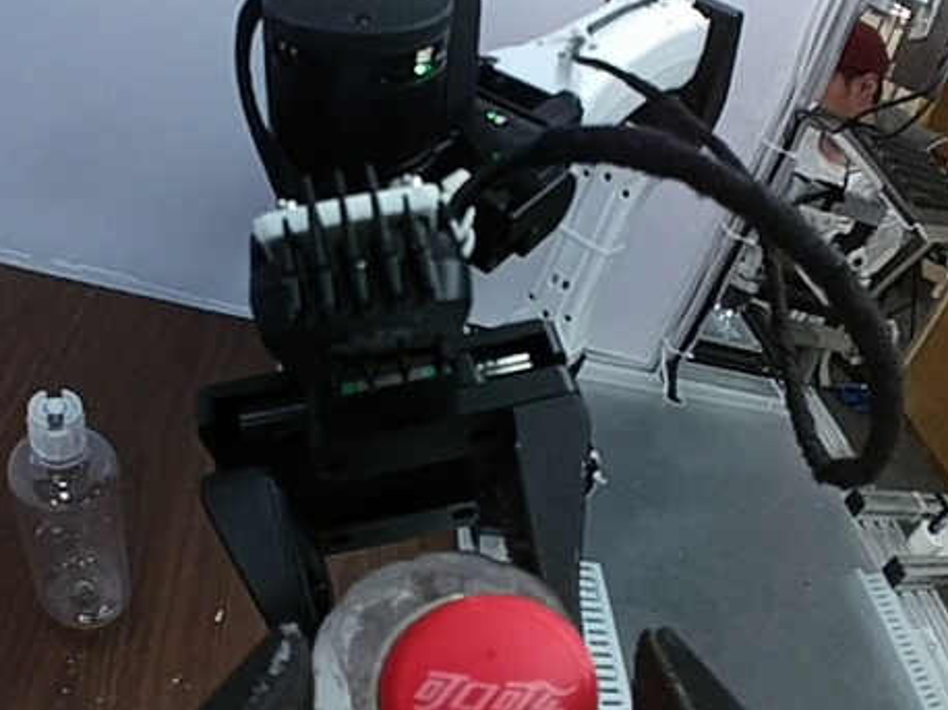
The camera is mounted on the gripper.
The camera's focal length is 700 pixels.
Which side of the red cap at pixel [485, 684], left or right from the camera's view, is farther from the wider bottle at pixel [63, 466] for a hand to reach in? Right
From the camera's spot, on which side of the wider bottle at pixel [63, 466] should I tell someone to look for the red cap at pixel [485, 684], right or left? Right
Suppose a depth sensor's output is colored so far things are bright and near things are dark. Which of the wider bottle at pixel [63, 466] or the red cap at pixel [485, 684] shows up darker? The red cap
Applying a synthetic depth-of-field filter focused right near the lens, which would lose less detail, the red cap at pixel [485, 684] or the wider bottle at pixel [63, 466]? The red cap
